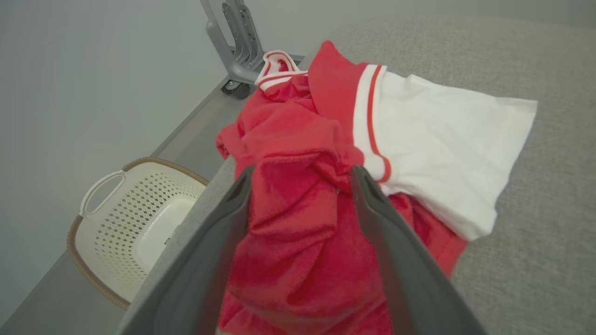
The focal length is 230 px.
Is the separation between the surface at [149, 253] and the camera under 20 centimetres? Answer in JSON. Answer: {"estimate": false}
Which is nearer to the camera, would you say: the surface at [226, 224] or the surface at [311, 122]? Answer in JSON. Answer: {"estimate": "surface at [226, 224]"}
Could you estimate how far the surface at [445, 233] is from the camera (centimetres)? Answer in JSON. Answer: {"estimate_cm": 11.1}
How far back from the lens is the surface at [456, 235] (centimetres)? Answer in JSON. Answer: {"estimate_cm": 11.1}
Which object, the surface at [78, 59] or the surface at [91, 151], has more distance to the camera? Answer in JSON. Answer: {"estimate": "surface at [91, 151]"}
Let me check the distance from the surface at [456, 235] to the surface at [311, 122]. Use centimetres. Answer in JSON. Answer: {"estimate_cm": 9.4}
Now find how far the surface at [226, 224] is from the surface at [149, 253]. Use centimetres. Answer in JSON. Answer: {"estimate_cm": 62.0}
